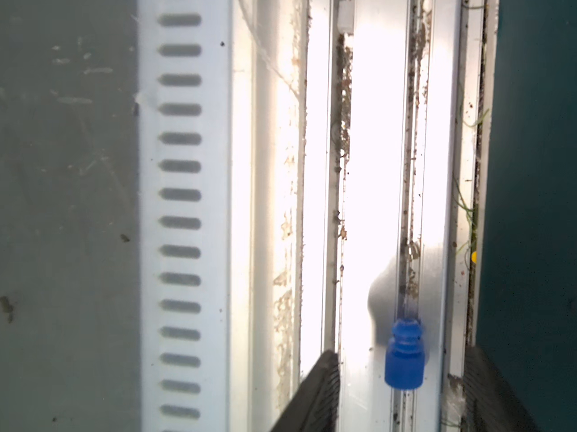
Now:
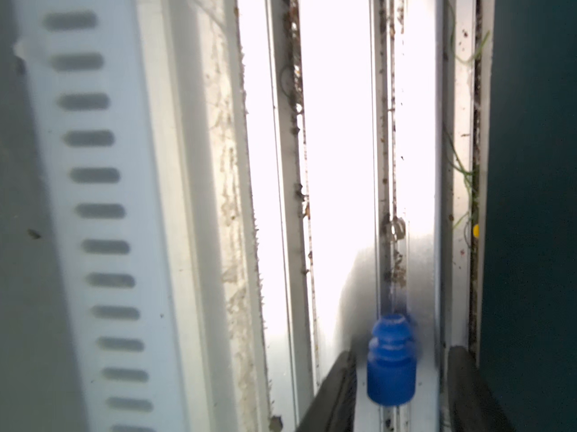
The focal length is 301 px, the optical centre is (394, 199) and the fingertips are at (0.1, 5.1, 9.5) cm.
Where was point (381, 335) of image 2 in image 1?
[398, 333]
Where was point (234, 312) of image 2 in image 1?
[281, 310]
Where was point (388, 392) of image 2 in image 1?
[402, 378]
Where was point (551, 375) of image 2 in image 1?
[529, 377]
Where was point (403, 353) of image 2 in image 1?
[416, 348]
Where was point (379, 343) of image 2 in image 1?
[396, 339]
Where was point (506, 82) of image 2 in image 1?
[500, 144]
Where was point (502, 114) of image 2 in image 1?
[497, 168]
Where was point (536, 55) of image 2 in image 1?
[522, 125]
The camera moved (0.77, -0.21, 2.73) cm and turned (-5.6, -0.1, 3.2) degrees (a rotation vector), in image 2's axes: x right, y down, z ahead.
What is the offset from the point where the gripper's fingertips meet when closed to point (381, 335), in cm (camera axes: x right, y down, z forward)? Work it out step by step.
Match in image 1: (398, 333)
Lens distortion: small
Without the rotation = (398, 333) rotated by (5.6, 0.1, -3.2) degrees = (405, 299)
Parallax in y = 299 - 335 = -36 px
Pixels from centre = 299 - 199 = 100 px
Depth = (focal length × move down - pixels from centre × move ahead) / parallax = (301 × (-0.21) - 100 × 2.73) / (-36) = (-63.21 - 273) / (-36) = -336.21 / (-36) = 9.3 cm
Right of the camera ≈ -0.4 cm
Down from the camera ≈ 3.9 cm
From the fingertips = (right, down, depth) - fingertips = (-0.4, 3.9, 9.3) - (0.1, 5.1, 9.5) = (-0.5, -1.2, -0.2) cm
If I closed now, would that point be between the fingertips? maybe
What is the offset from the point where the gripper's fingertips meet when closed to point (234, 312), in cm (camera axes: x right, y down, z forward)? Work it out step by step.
Match in image 1: (281, 310)
Lens distortion: small
Without the rotation = (281, 310) rotated by (5.6, 0.1, -3.2) degrees = (290, 283)
Parallax in x = 290 - 234 = 56 px
Pixels from centre = 290 - 394 = -104 px
Depth = (focal length × move right - pixels from centre × move ahead) / parallax = (301 × 0.77 - (-104) × 2.73) / 56 = (231.77 - (-283.92)) / 56 = 515.69 / 56 = 9.2 cm
Right of the camera ≈ -4.9 cm
Down from the camera ≈ 3.3 cm
From the fingertips = (right, down, depth) - fingertips = (-4.9, 3.3, 9.2) - (0.1, 5.1, 9.5) = (-5.0, -1.8, -0.3) cm
If I closed now, would that point be between the fingertips? maybe
